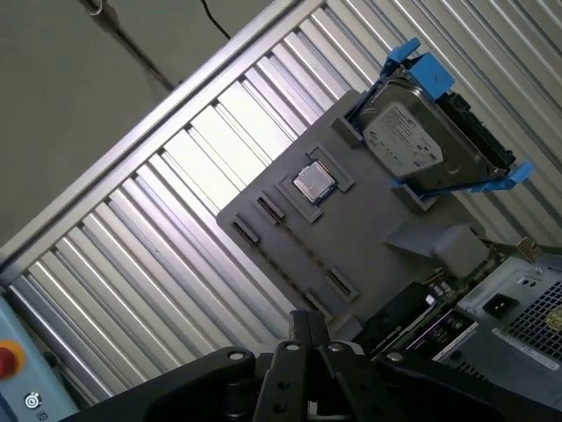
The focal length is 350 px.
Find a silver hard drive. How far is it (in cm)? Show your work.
Location: (413, 145)
Edge pixels: (382, 86), (470, 183)
Span in the image = √((470 - 382)² + (183 - 86)²) = 131 px
Real span ≈ 9.8 cm
Distance = focal length × real span / span in the image = 350 × 9.8 / 131 = 26.2 cm
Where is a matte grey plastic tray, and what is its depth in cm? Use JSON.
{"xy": [369, 220], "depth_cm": 37.1}
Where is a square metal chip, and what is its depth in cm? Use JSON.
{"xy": [313, 181], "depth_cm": 35.8}
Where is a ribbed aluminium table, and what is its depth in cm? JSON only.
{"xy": [132, 229], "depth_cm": 37.8}
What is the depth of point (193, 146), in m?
0.38
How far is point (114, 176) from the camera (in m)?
0.38
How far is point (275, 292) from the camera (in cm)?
37.7
